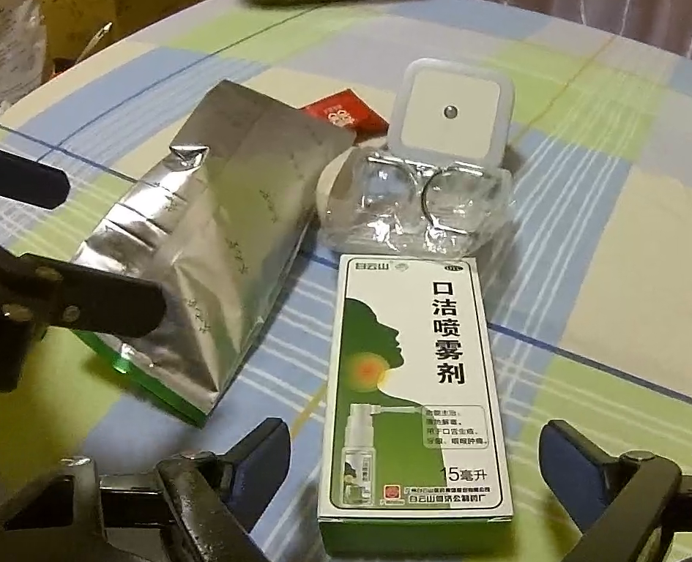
the white square night light at (452,107) camera range:
28.8 cm.
distance between the white square night light at (452,107) and the foil bag at (225,246):
14.9 cm.
measured distance the spot at pixel (490,314) to the spot at pixel (577,489):
13.3 cm.
real distance the spot at pixel (86,85) to the spot at pixel (236,11):
20.0 cm.
the spot at pixel (577,489) distance from viewpoint:
10.6 cm.
